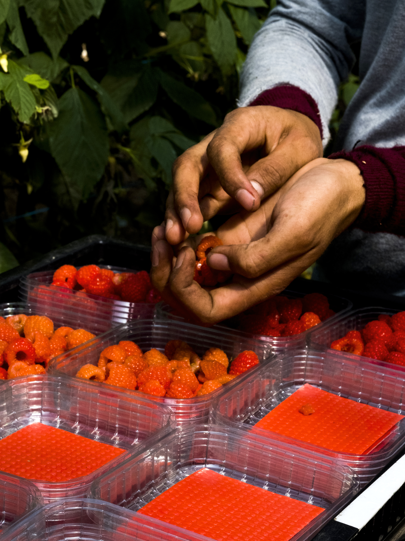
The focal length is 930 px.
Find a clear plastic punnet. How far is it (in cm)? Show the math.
Position in the image: (159, 340)
Edges: (52, 360), (271, 358)
Apparent span = sqrt((271 - 52)^2 + (360 - 358)^2) = 219 px
True span: about 17.2 cm
Depth = focal length * true span / apparent span = 930 * 17.2 / 219 = 73.0 cm
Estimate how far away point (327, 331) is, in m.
0.757
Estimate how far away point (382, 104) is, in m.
0.826
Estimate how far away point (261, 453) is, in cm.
60.9
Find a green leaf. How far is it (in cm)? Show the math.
Position in the image: (80, 140)
Edges: (73, 88), (86, 196)
Apparent span = sqrt((86 - 73)^2 + (196 - 88)^2) = 109 px
True span: about 11.3 cm
Depth = focal length * true span / apparent span = 930 * 11.3 / 109 = 96.4 cm
